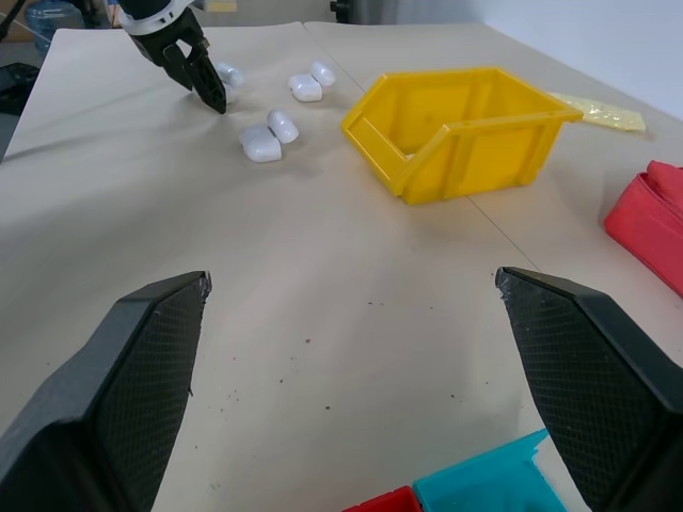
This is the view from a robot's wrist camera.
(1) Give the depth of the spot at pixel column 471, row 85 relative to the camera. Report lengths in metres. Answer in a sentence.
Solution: Looking through the camera, the spot at pixel column 471, row 85 is about 0.45m away.
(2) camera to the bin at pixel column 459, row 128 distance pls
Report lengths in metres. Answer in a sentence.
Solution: The z-distance from the camera to the bin at pixel column 459, row 128 is 0.34m.
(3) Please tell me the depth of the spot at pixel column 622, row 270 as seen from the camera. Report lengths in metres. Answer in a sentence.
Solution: The photo places the spot at pixel column 622, row 270 at a depth of 0.34m.
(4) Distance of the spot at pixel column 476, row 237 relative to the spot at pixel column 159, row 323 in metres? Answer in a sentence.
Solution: Taking depth into account, the spot at pixel column 159, row 323 and the spot at pixel column 476, row 237 are 0.32m apart.
